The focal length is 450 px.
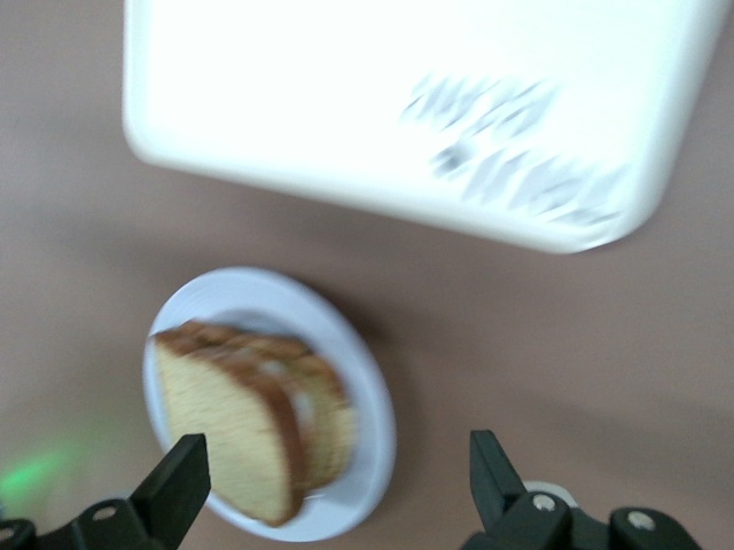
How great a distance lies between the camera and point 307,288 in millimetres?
333

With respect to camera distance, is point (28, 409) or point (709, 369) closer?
point (709, 369)

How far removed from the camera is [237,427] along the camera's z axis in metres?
0.276

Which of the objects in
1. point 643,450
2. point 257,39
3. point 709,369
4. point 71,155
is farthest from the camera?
point 71,155

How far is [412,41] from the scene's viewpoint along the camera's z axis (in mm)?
268

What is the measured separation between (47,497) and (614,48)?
2.355 feet

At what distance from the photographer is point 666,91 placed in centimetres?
22.4

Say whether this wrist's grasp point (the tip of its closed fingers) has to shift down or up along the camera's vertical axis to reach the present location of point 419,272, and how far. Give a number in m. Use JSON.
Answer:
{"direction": "up", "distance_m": 0.063}

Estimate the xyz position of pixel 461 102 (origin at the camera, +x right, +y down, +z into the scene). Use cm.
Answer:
(5.5, -10.4, 26.4)

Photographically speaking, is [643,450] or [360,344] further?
[360,344]

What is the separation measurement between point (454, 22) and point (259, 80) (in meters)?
0.140

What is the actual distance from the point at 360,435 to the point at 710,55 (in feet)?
0.950

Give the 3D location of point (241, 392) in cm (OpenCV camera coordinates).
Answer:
(-7.8, 7.0, 26.9)

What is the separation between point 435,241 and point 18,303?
47.2cm

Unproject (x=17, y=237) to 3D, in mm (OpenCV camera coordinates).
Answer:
(-369, -41, 461)

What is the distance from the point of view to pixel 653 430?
10.17 inches

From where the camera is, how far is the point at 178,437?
305 millimetres

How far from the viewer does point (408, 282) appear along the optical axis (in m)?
0.301

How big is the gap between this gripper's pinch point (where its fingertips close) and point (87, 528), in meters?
0.084

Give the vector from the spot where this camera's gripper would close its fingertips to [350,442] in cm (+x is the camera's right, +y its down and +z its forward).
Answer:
(-0.2, 5.3, 13.6)

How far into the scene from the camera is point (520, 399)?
0.286 meters

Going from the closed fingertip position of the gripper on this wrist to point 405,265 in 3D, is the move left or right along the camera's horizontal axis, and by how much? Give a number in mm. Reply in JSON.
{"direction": "right", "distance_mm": 35}

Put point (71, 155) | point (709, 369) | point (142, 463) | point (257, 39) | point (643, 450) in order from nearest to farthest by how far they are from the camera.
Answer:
1. point (709, 369)
2. point (643, 450)
3. point (257, 39)
4. point (71, 155)
5. point (142, 463)

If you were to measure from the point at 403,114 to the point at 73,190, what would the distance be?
1.081 ft

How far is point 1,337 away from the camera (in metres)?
0.509

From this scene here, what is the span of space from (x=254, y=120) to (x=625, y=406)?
0.310m
